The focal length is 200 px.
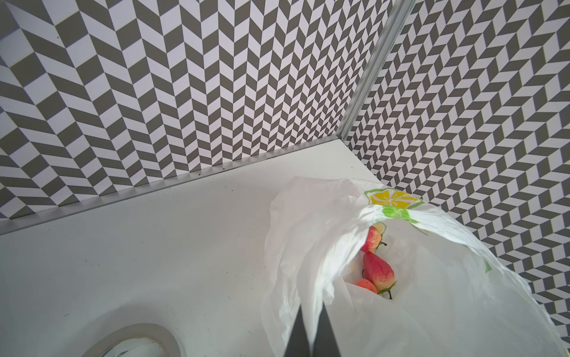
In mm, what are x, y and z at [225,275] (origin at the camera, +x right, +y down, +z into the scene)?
(-131, 130, 335)

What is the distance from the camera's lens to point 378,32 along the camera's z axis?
1.633 feet

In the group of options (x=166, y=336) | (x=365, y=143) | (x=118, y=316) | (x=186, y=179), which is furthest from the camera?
(x=365, y=143)

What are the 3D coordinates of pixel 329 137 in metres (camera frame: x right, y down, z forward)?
(0.092, -0.178, 0.683)

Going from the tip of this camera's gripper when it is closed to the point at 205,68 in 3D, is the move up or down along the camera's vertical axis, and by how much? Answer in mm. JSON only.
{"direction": "up", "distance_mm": 237}

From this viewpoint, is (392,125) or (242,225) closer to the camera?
(242,225)

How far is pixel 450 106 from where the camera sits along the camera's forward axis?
480 mm

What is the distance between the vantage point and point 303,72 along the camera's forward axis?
441mm

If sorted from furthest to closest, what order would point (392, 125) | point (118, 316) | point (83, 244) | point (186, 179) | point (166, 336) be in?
point (392, 125), point (186, 179), point (83, 244), point (118, 316), point (166, 336)

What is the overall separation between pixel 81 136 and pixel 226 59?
0.766 ft

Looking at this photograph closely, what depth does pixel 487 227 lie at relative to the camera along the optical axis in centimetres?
51.2

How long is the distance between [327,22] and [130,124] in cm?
39.2

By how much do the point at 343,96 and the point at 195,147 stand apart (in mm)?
426

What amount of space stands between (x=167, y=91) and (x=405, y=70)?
548mm

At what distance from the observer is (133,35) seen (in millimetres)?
244

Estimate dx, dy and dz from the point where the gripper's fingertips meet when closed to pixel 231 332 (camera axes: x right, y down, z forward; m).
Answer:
(-0.106, 0.143, 0.199)

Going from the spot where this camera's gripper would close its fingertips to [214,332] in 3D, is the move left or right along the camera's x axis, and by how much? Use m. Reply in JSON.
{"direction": "left", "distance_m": 0.130}

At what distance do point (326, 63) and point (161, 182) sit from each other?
43.7 centimetres

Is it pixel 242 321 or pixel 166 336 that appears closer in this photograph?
pixel 166 336

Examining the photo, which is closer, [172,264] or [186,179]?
[172,264]

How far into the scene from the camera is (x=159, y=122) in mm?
328

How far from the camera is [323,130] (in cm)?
64.7

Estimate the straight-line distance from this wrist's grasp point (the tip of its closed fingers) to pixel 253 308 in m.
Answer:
0.270

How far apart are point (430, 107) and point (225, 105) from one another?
494 mm

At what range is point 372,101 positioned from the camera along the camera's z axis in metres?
0.609

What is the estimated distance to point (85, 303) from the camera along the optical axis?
0.864 ft

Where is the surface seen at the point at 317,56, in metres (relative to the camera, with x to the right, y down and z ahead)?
(0.032, -0.280, 0.434)
